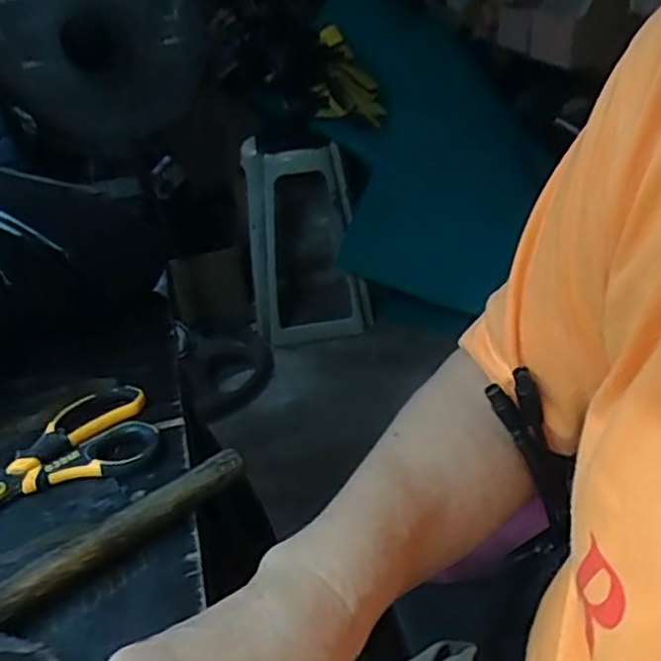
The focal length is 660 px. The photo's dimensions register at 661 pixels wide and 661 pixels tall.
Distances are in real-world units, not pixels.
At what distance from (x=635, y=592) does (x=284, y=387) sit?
153.6cm

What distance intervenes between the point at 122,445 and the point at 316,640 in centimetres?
27.1

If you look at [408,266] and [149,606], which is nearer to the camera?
[149,606]

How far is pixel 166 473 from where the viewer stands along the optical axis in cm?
45.0

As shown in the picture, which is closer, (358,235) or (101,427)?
(101,427)

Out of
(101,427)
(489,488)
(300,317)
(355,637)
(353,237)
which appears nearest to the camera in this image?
(355,637)

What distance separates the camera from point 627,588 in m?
0.210

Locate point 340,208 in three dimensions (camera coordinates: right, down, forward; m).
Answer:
(0.027, -0.322, 1.733)

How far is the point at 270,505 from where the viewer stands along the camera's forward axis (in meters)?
1.379

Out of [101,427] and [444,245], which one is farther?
[444,245]

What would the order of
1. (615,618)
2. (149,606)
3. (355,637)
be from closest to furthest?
(615,618) < (355,637) < (149,606)

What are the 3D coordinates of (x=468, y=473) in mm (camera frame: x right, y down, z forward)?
(69, 71, 328)

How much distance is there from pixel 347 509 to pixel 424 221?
1644 millimetres

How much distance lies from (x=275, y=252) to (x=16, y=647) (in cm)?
155.6

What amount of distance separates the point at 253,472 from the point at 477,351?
1.148 m

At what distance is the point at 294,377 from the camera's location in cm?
176.7

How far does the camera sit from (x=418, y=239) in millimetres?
1879

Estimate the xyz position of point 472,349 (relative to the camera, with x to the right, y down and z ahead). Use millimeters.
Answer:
(82, 11, 379)

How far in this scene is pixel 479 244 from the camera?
1.925 metres

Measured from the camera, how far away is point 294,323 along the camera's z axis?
2.014 meters

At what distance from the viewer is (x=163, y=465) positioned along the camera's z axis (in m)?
0.452

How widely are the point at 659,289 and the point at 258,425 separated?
55.55 inches

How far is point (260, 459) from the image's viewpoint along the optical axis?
149.1 cm
